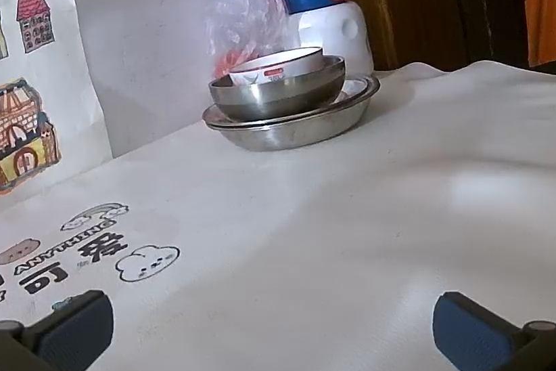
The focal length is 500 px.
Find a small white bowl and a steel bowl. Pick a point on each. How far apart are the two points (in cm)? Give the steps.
Small white bowl: at (291, 63), depth ≈ 42.2 cm
Steel bowl: at (291, 97), depth ≈ 41.6 cm
Offset in the image plane ≈ 3.0 cm
Depth offset = 42.2 - 41.6 = 0.6 cm
Distance = sqrt(offset in the image plane^2 + depth offset^2) = sqrt(3.0^2 + 0.6^2) = 3.1 cm
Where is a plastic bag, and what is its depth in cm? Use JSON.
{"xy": [246, 17], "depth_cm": 53.7}
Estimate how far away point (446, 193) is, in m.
0.286
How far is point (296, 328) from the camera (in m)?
0.209
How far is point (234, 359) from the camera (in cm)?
19.9
